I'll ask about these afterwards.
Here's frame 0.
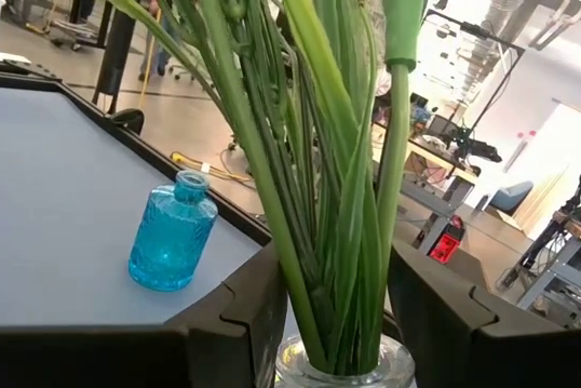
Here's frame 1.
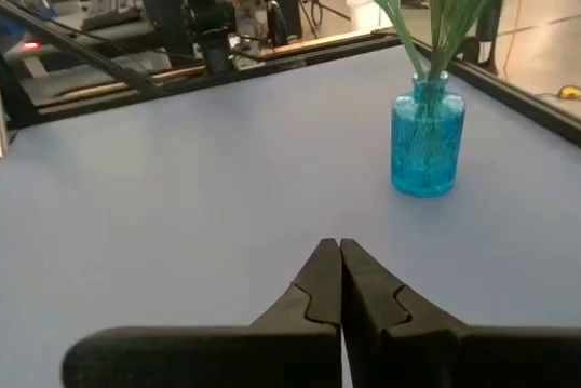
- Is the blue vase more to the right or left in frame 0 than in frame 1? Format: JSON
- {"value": "left"}
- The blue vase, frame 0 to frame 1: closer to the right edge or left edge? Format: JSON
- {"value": "right edge"}
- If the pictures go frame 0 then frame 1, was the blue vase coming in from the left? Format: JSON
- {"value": "yes"}
